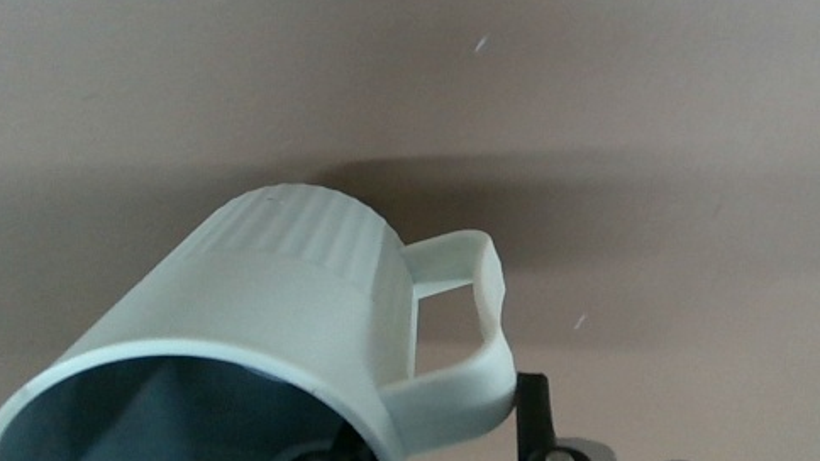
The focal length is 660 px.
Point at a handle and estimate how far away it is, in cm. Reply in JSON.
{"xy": [451, 404], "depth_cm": 13.5}
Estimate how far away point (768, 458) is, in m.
0.278
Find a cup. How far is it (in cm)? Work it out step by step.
Position in the image: (266, 336)
Opposite edges: (32, 379), (513, 377)
Size in pixels = sqrt((513 - 32)^2 + (379 - 377)^2) = 481 px
Actual size ≈ 9.2 cm
Distance from the camera = focal length * actual size / size in pixels = 660 * 9.2 / 481 = 12.6 cm
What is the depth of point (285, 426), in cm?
19.7
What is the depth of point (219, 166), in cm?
23.2
